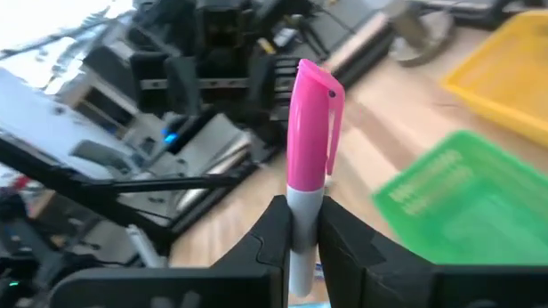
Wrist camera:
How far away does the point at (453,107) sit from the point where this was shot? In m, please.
Somewhere near 0.370 m.
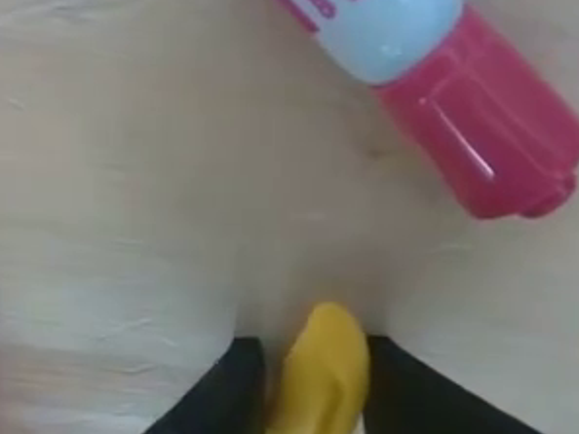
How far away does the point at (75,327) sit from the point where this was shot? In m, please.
Somewhere near 0.101 m.
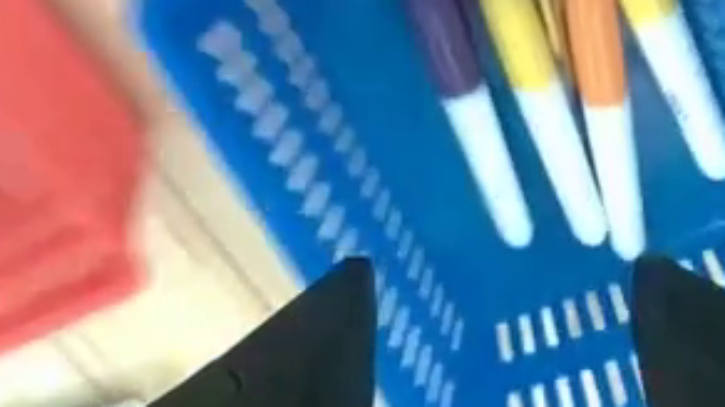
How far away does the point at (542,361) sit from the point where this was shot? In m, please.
Somewhere near 0.231 m.
